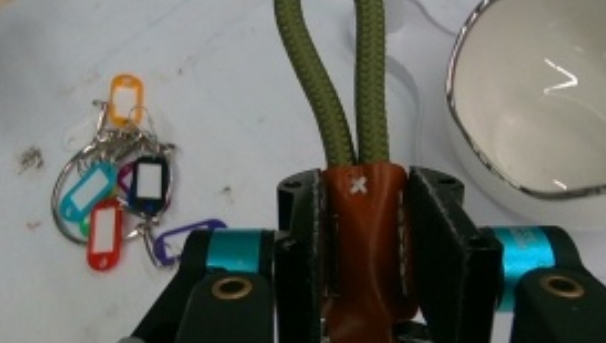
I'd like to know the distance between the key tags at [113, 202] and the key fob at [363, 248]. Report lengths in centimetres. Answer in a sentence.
The estimated distance from the key fob at [363, 248] to the key tags at [113, 202] is 25.6 centimetres.
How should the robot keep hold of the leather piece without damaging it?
Grip it firmly but gently by its sides.
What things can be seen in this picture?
A ring of colorful key tags, a brown leather piece with a green cord held in a black gripper, and a white bowl with a dark rim are on a white surface.
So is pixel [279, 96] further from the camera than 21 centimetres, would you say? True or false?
True
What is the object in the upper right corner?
A white bowl
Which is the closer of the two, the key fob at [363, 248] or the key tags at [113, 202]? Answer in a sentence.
Comparing the key fob at [363, 248] with the key tags at [113, 202], the nearer to the camera is the key fob.
